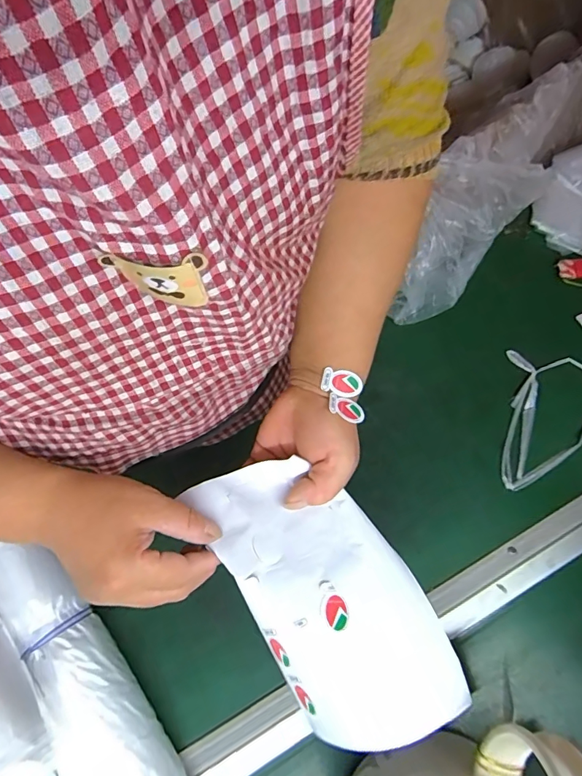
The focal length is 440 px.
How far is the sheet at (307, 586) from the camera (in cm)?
29.9
